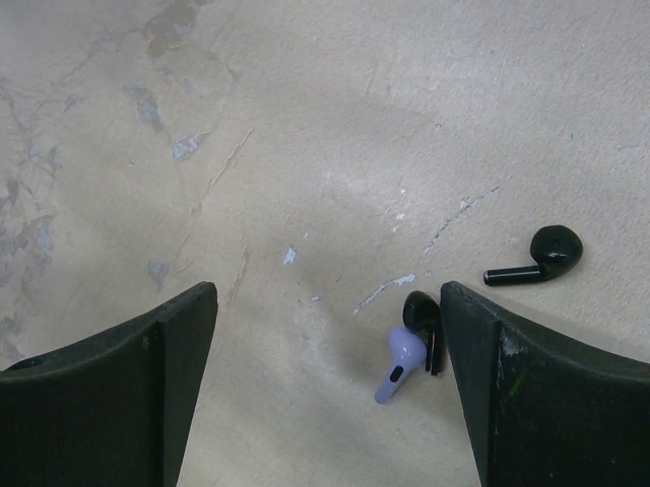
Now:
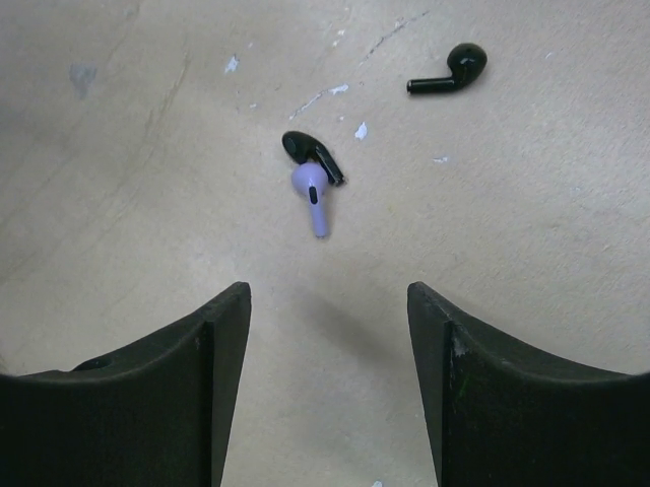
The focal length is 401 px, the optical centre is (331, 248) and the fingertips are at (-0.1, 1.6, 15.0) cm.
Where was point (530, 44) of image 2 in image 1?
[640, 216]
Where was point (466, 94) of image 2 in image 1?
[561, 282]
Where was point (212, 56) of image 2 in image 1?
[270, 247]
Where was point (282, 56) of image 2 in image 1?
[340, 245]
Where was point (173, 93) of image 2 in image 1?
[237, 286]
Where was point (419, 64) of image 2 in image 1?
[496, 248]
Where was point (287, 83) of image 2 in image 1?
[348, 274]
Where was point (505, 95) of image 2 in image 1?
[614, 282]
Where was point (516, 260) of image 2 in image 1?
out of view
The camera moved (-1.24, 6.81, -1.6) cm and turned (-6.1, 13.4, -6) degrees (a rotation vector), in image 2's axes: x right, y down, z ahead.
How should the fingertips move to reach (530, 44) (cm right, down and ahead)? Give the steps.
Same point in image 1: (640, 216)
Lens distortion: small
Without the rotation = (640, 216) rotated by (6.1, -13.4, 6) degrees = (517, 204)
Shift in y = 204 - 44 = 160 px
Pixels from centre = 204 - 248 = -44 px
Depth = (focal length × move down - pixels from centre × move ahead) / shift = (401 × 6.81 - (-44) × (-1.6)) / 160 = (2730.81 - 70.4) / 160 = 2660.41 / 160 = 16.6 cm
Right of the camera ≈ 8.4 cm
Down from the camera ≈ -8.6 cm
From the fingertips = (right, down, depth) - fingertips = (8.4, -8.6, 16.6) - (-0.1, 1.6, 15.0) = (8.5, -10.2, 1.6) cm
Between the fingers? no
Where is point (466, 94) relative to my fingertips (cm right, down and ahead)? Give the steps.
Same point in image 1: (561, 282)
Lens distortion: small
Without the rotation = (561, 282) rotated by (6.1, -13.4, 6) degrees = (446, 255)
Shift in y = 255 - 94 = 161 px
Pixels from centre = 255 - 248 = 7 px
Depth = (focal length × move down - pixels from centre × move ahead) / shift = (401 × 6.81 - 7 × (-1.6)) / 161 = (2730.81 - (-11.2)) / 161 = 2742.01 / 161 = 17.0 cm
Right of the camera = (x - centre x) × depth / focal length = (466 - 331) × 17.0 / 401 = 5.7 cm
Down from the camera = (y - centre y) × depth / focal length = (94 - 248) × 17.0 / 401 = -6.5 cm
From the fingertips = (right, down, depth) - fingertips = (5.7, -6.5, 17.0) - (-0.1, 1.6, 15.0) = (5.8, -8.1, 2.0) cm
Between the fingers? no
